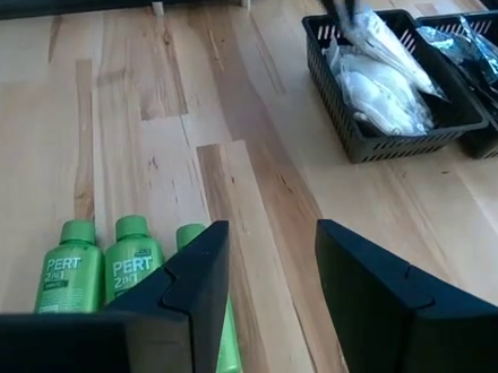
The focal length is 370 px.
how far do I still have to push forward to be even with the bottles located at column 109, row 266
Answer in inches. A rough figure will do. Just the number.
4
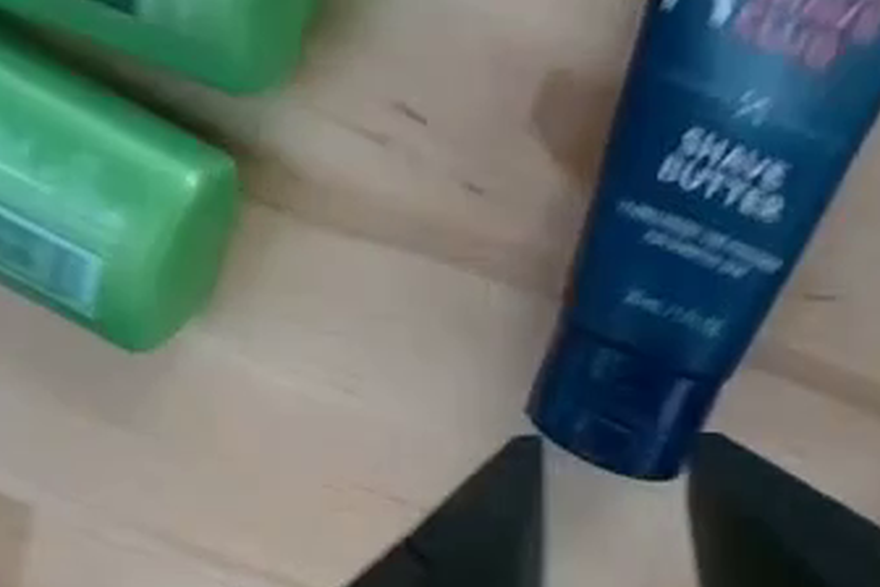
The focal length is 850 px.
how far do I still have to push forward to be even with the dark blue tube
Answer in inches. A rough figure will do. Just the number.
1
